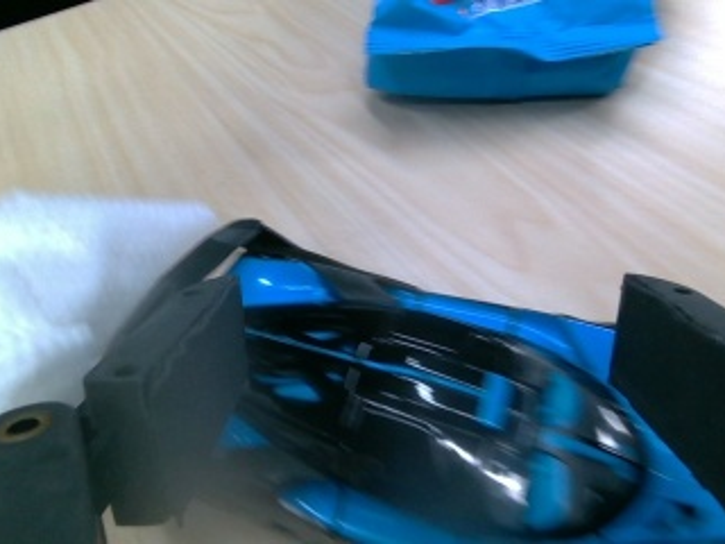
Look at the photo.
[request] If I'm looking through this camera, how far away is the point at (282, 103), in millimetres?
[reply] Its depth is about 243mm.
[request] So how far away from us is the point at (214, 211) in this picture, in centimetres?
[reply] About 19.8cm.
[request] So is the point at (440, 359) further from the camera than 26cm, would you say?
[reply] No.
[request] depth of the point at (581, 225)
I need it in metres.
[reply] It's 0.166m away.
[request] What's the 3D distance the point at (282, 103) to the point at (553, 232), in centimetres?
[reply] It's about 14.7cm.
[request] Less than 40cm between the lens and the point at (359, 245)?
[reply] Yes.
